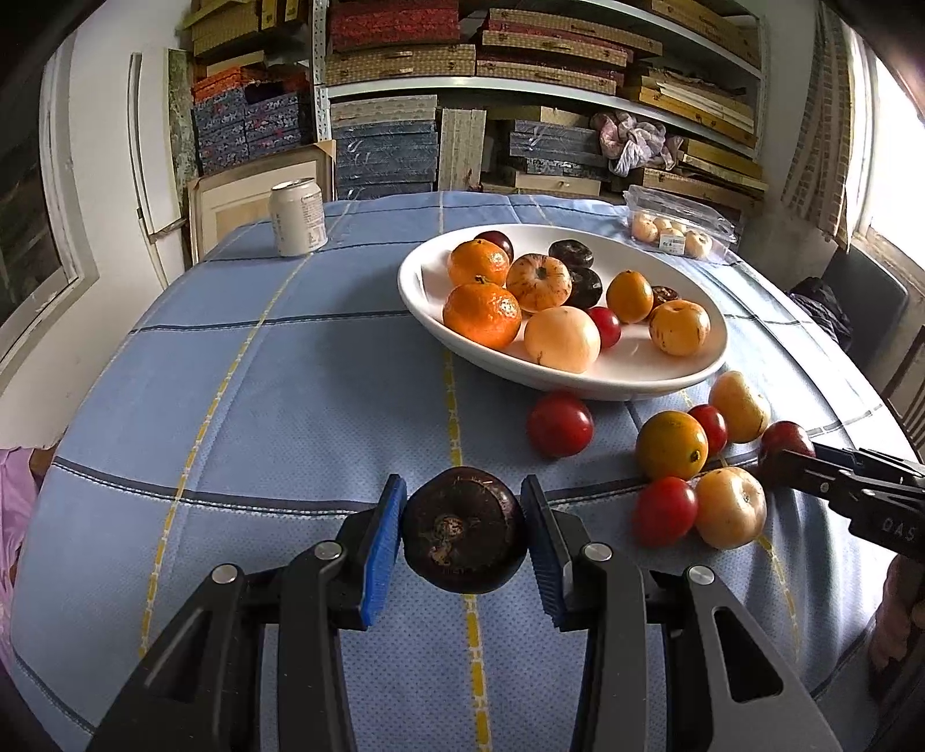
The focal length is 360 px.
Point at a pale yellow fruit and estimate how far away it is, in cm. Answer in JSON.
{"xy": [746, 410], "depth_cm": 15.9}
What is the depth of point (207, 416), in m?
0.19
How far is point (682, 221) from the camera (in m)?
0.43
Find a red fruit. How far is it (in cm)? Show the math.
Location: (560, 427)
Edges: (536, 449), (583, 402)
Apparent span = √((583 − 536)² + (449 − 402)²) = 66 px
Actual span ≈ 3.2 cm
Depth = focal length × actual span / apparent span = 360 × 3.2 / 66 = 17.5 cm
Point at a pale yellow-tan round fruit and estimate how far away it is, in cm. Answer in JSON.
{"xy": [730, 494], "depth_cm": 12.2}
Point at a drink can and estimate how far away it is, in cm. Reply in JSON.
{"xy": [296, 207], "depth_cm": 32.6}
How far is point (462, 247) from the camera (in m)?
0.26
